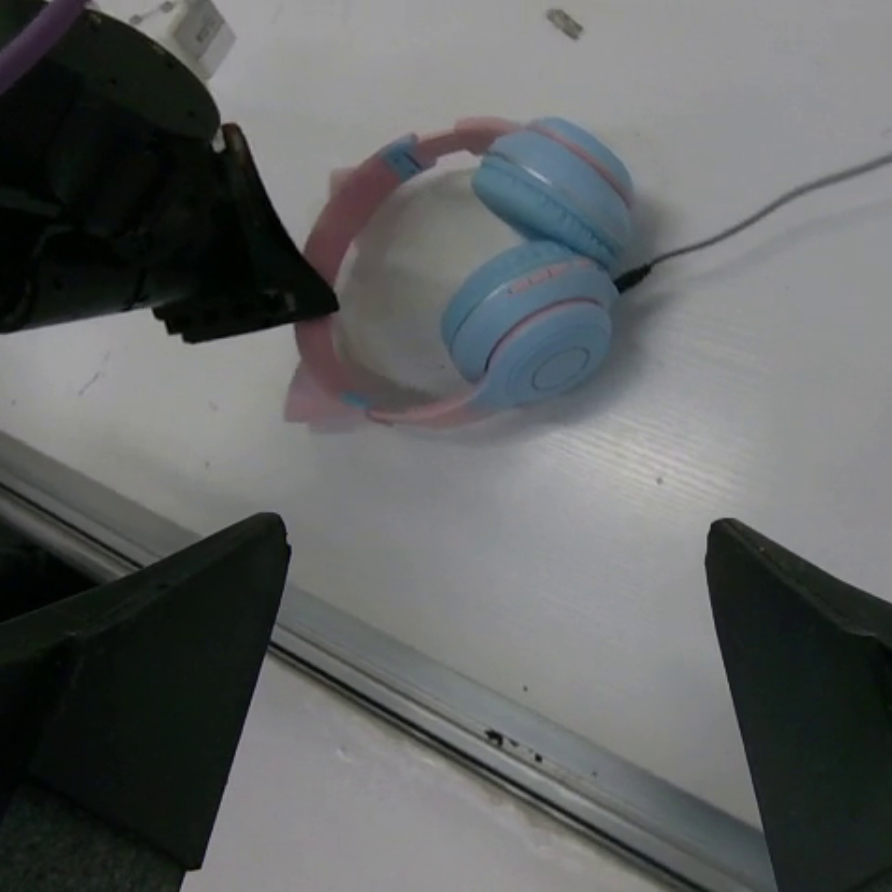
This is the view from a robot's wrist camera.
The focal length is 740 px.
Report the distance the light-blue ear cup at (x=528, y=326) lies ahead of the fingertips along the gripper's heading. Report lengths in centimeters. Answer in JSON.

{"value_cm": 18}

